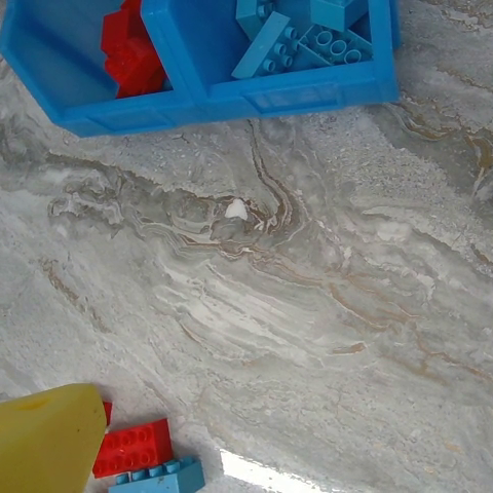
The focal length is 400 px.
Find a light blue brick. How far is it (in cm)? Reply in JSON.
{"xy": [269, 53], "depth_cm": 32.5}
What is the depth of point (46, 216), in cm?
42.2
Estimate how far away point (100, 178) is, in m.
0.407
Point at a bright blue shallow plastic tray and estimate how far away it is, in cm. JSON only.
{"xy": [48, 38], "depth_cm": 35.0}
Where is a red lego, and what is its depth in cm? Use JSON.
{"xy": [140, 447], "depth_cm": 31.3}
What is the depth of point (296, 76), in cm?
28.3
